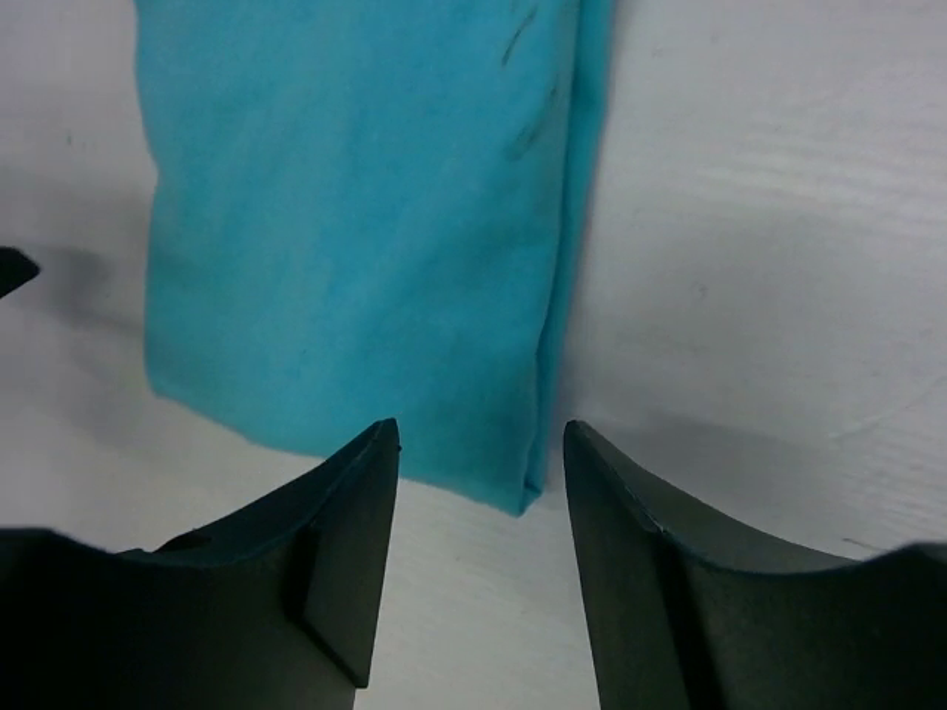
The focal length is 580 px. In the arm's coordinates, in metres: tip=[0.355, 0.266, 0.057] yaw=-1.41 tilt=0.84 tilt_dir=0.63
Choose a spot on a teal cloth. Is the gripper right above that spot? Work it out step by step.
Teal cloth: at (376, 163)
Spot straight below the gripper: (538, 404)
Offset right in the picture ≈ -0.053 m
Offset up in the picture ≈ 0.077 m
Picture right, in the arm's axes = (cos(yaw), sin(yaw)) = (cos(-1.41), sin(-1.41)) = (0.160, -0.987)
Picture up, in the arm's axes = (-sin(yaw), cos(yaw)) = (0.987, 0.160)
Move = offset right · picture right + offset up · picture up = -0.053 · (0.160, -0.987) + 0.077 · (0.987, 0.160) = (0.068, 0.065) m
Goal = tip + move = (0.355, 0.266) + (0.068, 0.065) = (0.423, 0.331) m
Length of the move = √(0.068² + 0.065²) = 0.094 m
Lined up (within 0.02 m)? 0.094 ≥ 0.02, so no
